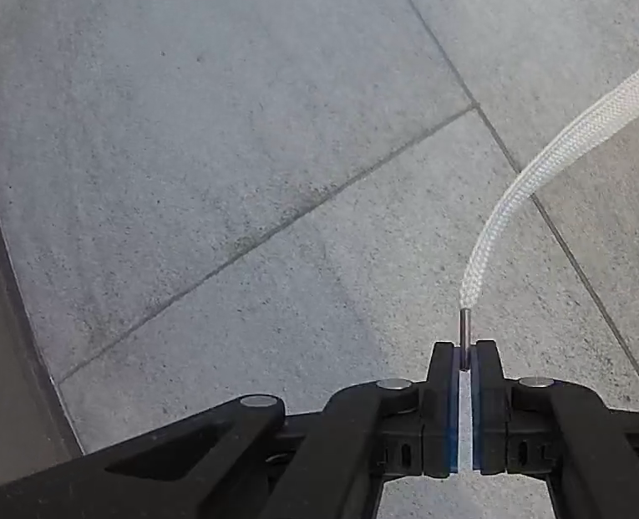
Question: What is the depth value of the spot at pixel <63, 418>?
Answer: 34.9cm

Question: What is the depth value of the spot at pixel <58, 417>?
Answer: 34.6cm

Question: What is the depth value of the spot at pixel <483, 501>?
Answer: 25.9cm

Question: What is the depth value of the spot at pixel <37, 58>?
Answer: 38.1cm

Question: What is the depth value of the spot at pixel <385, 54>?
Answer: 28.7cm

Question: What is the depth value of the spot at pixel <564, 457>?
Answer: 8.7cm

